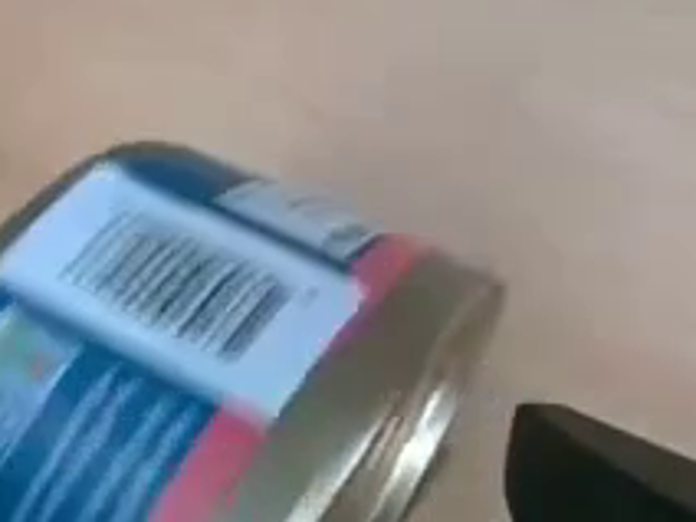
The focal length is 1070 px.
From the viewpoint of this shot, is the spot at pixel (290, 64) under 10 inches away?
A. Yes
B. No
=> A.
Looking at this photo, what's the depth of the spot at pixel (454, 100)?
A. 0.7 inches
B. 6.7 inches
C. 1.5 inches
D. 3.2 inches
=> B.
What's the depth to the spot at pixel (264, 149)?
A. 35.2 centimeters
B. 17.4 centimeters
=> B.
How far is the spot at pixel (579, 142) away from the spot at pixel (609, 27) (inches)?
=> 0.7 inches.
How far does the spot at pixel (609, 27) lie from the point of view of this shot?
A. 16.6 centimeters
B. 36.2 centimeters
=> A.
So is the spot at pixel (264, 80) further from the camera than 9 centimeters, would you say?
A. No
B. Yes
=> B.
